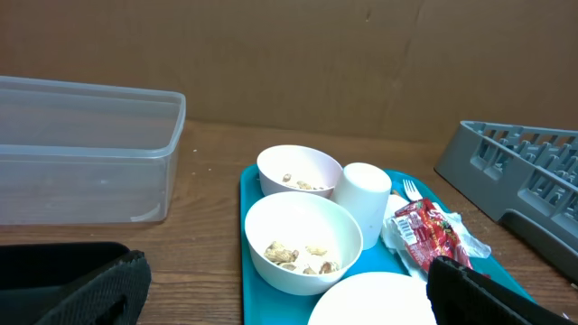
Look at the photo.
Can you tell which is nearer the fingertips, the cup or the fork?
The cup — that one's closer.
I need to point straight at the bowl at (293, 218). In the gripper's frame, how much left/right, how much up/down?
The gripper should go 0.4 cm to the right and 12.8 cm down.
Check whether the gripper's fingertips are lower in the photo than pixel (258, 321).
No.
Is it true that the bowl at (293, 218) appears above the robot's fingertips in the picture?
Yes.
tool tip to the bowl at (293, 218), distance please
23.5 cm.
